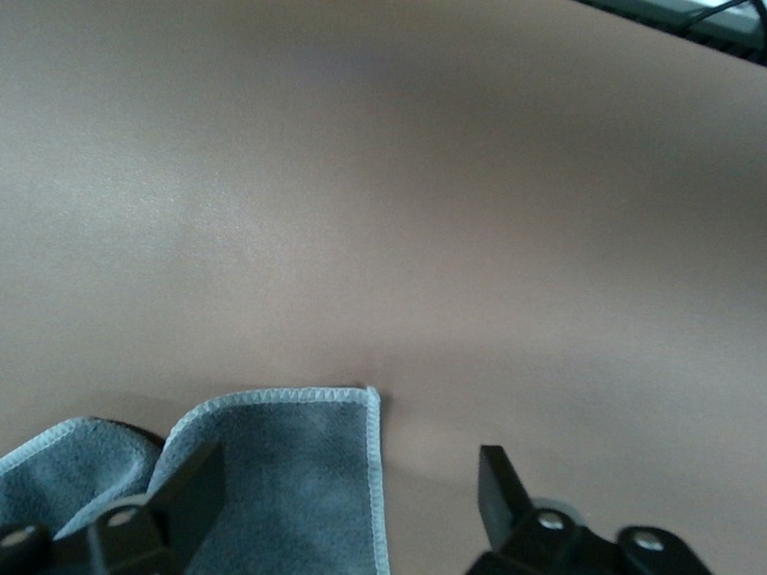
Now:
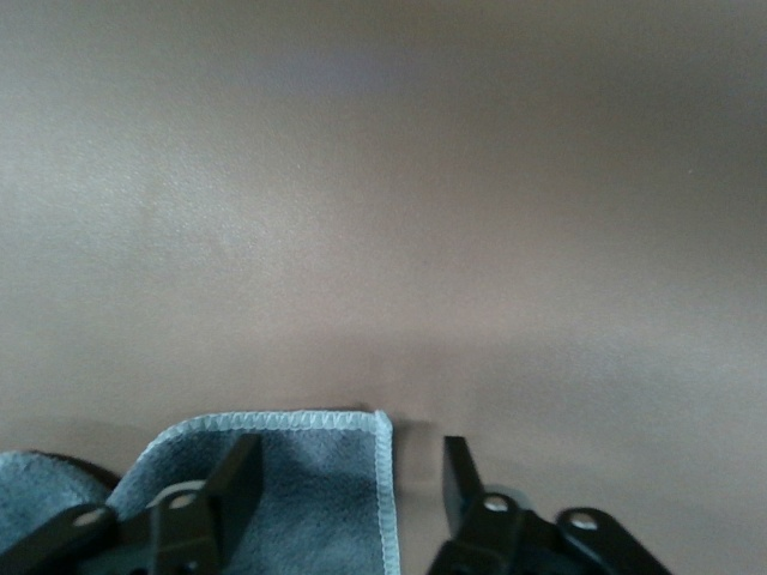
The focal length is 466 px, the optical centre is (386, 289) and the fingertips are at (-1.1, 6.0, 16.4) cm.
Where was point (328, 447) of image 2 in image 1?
[329, 416]
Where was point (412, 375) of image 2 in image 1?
[398, 360]
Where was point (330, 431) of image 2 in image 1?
[331, 403]
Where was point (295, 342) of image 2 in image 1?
[304, 333]
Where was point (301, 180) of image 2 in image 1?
[311, 203]
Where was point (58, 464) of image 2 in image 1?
[117, 427]
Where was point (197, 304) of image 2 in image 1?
[226, 303]
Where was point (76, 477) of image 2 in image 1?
[133, 436]
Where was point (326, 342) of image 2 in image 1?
[329, 333]
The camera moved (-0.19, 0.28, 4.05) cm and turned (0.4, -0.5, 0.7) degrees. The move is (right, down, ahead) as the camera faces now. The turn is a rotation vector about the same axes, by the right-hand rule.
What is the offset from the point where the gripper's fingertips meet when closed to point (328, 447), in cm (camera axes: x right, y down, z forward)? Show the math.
In image 1: (329, 416)
Lens distortion: small
Corrected for the turn = (329, 416) rotated by (-0.4, 0.5, -0.7) degrees = (335, 420)
Disparity in y = 420 - 447 = -27 px
Pixels from centre = 420 - 289 = 131 px
Depth = (focal length * move down - pixels from centre * move ahead) / disparity = (466 * 0.28 - 131 * 4.05) / (-27) = (130.48 - 530.55) / (-27) = -400.07 / (-27) = 14.8 cm
Right of the camera = (x - centre x) * depth / focal length = (328 - 386) * 14.8 / 466 = -1.8 cm
Down from the camera = (y - centre y) * depth / focal length = (447 - 289) * 14.8 / 466 = 5.0 cm
Offset = (right, down, depth) - fingertips = (-1.8, 5.0, 14.8) - (-1.1, 6.0, 16.4) = (-0.7, -1.0, -1.6) cm
If I closed now, would that point be between the fingertips? maybe
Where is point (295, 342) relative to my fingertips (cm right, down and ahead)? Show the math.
In image 1: (304, 333)
Lens distortion: small
Corrected for the turn = (304, 333) rotated by (-0.4, 0.5, -0.7) degrees = (309, 337)
Disparity in x = 309 - 295 = 14 px
Pixels from centre = 309 - 386 = -77 px
Depth = (focal length * move right - pixels from centre * move ahead) / disparity = (466 * (-0.19) - (-77) * 4.05) / 14 = (-88.54 - (-311.85)) / 14 = 223.31 / 14 = 16.0 cm
Right of the camera = (x - centre x) * depth / focal length = (295 - 386) * 16.0 / 466 = -3.1 cm
Down from the camera = (y - centre y) * depth / focal length = (342 - 289) * 16.0 / 466 = 1.8 cm
Offset = (right, down, depth) - fingertips = (-3.1, 1.8, 16.0) - (-1.1, 6.0, 16.4) = (-2.0, -4.2, -0.4) cm
If I closed now, would that point be between the fingertips? no
